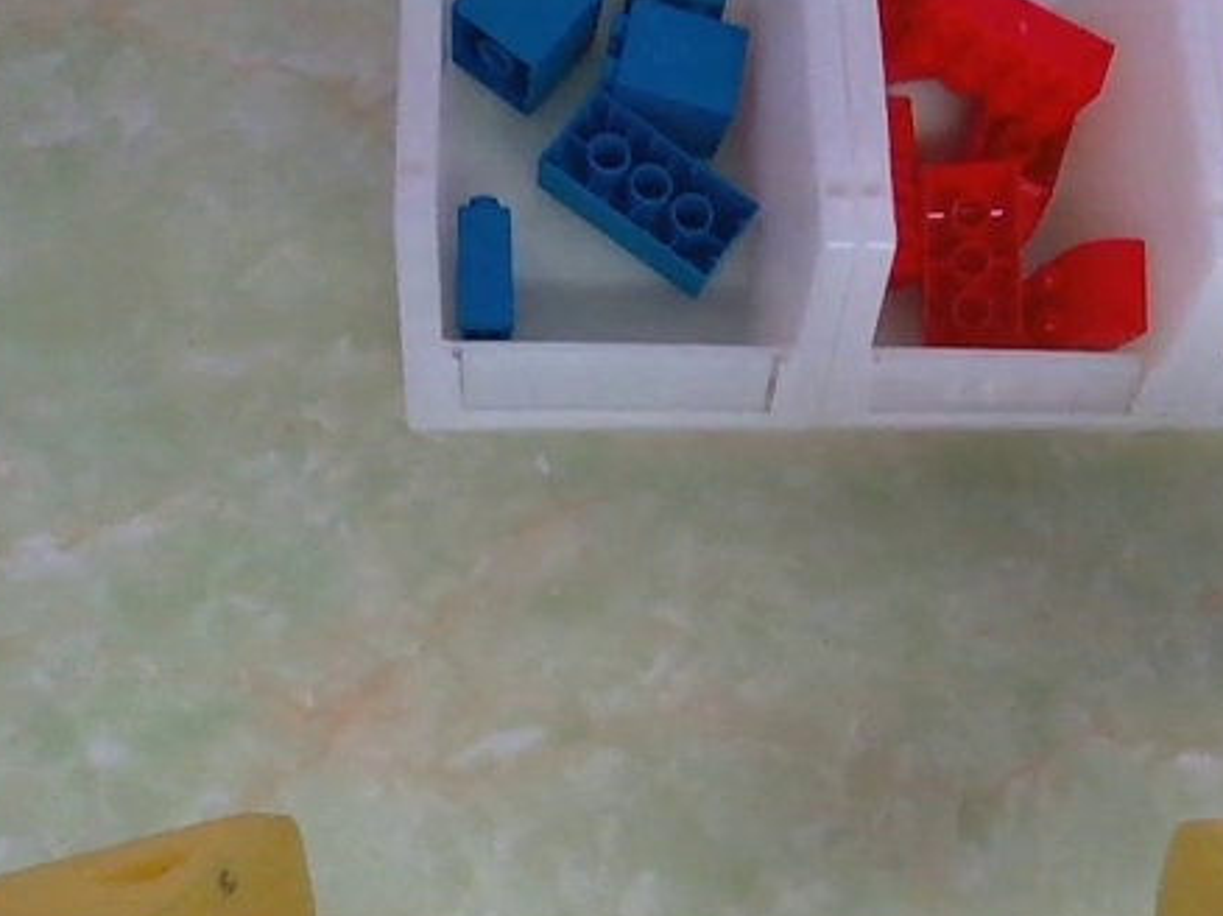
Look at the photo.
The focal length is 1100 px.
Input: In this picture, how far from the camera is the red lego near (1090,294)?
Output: about 35.4 cm
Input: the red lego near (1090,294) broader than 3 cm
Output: yes
